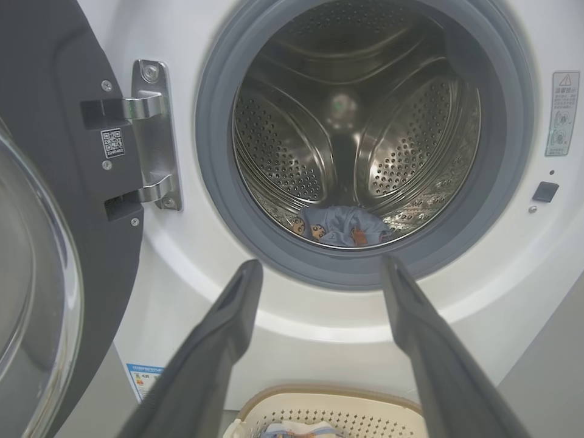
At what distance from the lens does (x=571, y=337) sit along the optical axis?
65.5cm

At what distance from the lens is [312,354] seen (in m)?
0.401

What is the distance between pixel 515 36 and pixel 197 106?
0.902 feet

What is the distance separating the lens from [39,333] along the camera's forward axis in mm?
187

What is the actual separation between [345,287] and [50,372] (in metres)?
0.276

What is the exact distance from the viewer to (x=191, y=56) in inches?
9.70

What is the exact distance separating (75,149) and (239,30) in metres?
0.145

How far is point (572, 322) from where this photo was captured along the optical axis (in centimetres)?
70.0

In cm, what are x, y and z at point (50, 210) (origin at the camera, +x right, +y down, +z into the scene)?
(-10.1, -0.4, 13.4)

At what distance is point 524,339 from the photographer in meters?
0.368

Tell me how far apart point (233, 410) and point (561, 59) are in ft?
1.959

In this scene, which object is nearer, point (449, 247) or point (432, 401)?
point (432, 401)

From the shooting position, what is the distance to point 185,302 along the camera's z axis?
0.362m

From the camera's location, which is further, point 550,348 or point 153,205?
point 550,348

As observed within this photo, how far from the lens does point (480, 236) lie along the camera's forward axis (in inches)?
12.36

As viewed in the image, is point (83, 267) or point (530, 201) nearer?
point (83, 267)

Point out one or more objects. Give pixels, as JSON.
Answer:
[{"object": "drum", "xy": [360, 146]}]

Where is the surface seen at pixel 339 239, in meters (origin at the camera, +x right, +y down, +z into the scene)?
(0.079, 0.035, 0.491)
